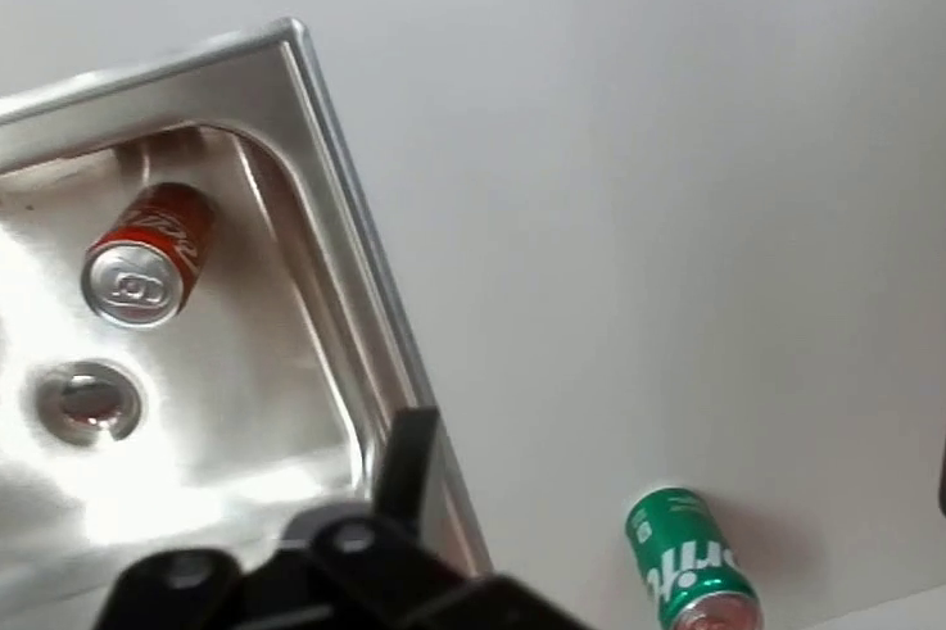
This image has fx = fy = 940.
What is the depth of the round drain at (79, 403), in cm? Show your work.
True size: about 6.8 cm
Opposite edges: (38, 411), (138, 394)
Size in pixels = sqrt((138 - 38)^2 + (411 - 394)^2) = 101 px
Depth = focal length * true size / size in pixels = 940 * 6.8 / 101 = 63.3 cm
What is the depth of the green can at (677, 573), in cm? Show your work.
True size: about 5.4 cm
Opposite edges: (646, 586), (732, 551)
Size in pixels = sqrt((732 - 646)^2 + (586 - 551)^2) = 93 px
Depth = focal length * true size / size in pixels = 940 * 5.4 / 93 = 54.6 cm
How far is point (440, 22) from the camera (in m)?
0.469
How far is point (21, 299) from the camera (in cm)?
60.8
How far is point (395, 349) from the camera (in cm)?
53.7
